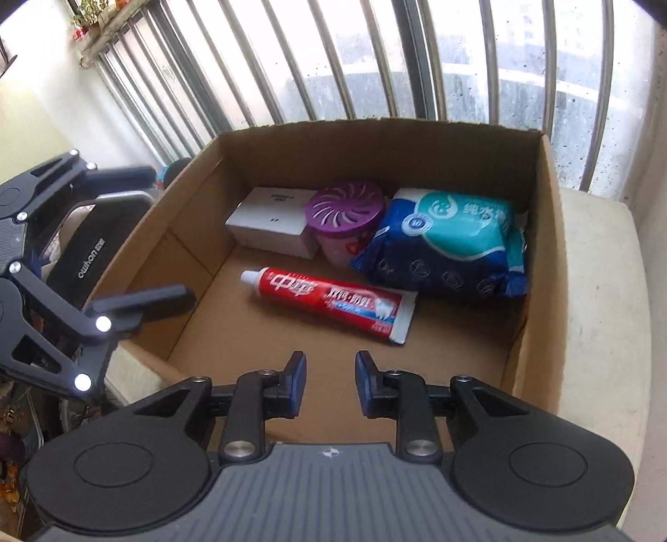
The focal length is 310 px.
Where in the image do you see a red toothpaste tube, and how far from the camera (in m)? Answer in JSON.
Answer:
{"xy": [329, 298], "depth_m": 0.231}

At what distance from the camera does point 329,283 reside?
0.238m

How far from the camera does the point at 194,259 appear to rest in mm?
277

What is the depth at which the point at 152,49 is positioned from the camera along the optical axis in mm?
739

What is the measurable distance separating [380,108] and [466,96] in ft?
0.724

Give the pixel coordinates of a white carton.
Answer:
[271,217]

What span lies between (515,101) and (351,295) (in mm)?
679

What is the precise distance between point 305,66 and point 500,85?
19.11 inches

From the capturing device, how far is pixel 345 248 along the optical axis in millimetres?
238

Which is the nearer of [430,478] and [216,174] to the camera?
[430,478]

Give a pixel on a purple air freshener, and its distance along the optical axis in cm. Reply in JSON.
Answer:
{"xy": [346, 209], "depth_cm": 23.6}

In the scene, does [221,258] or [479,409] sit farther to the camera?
[221,258]

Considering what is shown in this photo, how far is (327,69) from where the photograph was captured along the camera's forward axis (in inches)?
25.25

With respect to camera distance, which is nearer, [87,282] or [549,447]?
[549,447]

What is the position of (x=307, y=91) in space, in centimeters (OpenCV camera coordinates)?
(-6.6, -52.5, 71.6)

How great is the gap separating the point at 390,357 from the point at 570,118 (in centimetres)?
72.3

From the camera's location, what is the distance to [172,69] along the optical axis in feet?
2.628

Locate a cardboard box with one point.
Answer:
(546, 250)

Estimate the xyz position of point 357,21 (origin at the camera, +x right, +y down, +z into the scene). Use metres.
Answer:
(0.059, -0.598, 0.511)

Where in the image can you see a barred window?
(375, 63)

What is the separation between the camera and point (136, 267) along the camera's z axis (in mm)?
223

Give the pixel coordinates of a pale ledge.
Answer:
(600,292)

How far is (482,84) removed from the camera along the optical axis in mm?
540
